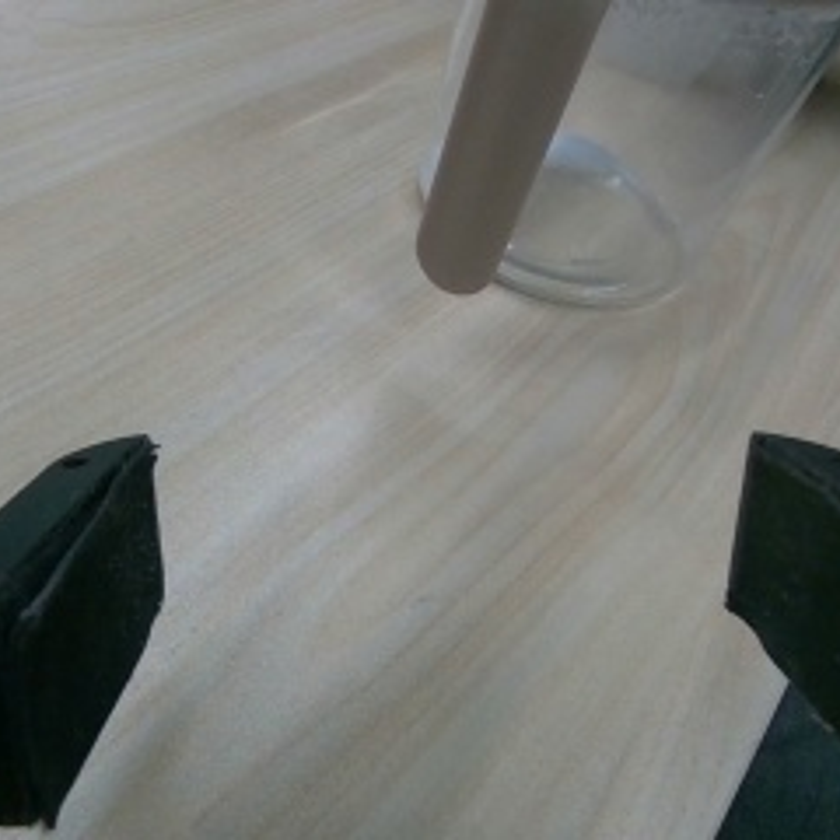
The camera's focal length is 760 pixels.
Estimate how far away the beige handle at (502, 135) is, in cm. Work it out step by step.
Actual size: about 1.7 cm
Endpoints: (451, 114), (545, 153)
Apparent size = sqrt((545 - 451)^2 + (153 - 114)^2) = 102 px
Depth = focal length * actual size / apparent size = 760 * 1.7 / 102 = 12.7 cm
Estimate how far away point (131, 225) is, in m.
0.179
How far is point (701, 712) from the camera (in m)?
0.131
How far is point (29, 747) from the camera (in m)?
0.063
